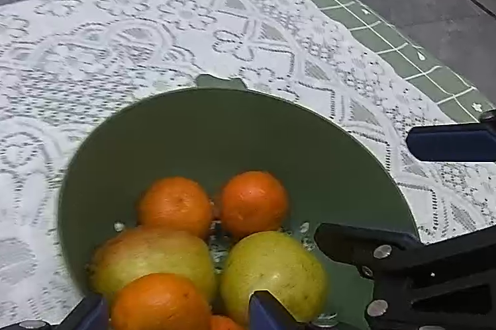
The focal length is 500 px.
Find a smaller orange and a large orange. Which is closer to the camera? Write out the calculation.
Smaller orange: at (176, 202), depth ≈ 30.6 cm
Large orange: at (161, 315), depth ≈ 20.8 cm
Comparison: 20.8 < 30.6
Answer: large orange
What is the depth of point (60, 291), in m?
0.296
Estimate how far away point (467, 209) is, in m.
0.390
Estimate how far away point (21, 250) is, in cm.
31.0
